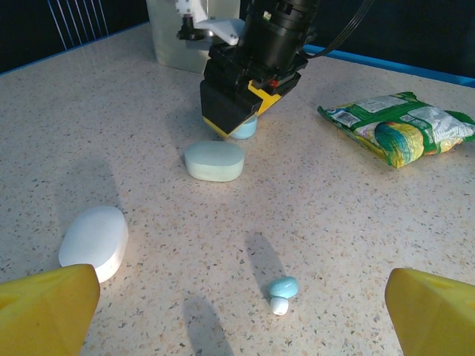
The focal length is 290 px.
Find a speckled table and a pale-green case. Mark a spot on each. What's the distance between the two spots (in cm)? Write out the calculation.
Speckled table: pixel (356, 222), depth ≈ 25.9 cm
Pale-green case: pixel (214, 160), depth ≈ 27.7 cm
Gap across the image ≈ 14.1 cm
Depth gap = 27.7 - 25.9 = 1.8 cm
Straight-line distance = sqrt(gap across the image^2 + depth gap^2) = sqrt(14.1^2 + 1.8^2) = 14.2 cm
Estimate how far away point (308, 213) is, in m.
0.265
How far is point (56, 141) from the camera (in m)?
0.329
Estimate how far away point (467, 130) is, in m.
0.330
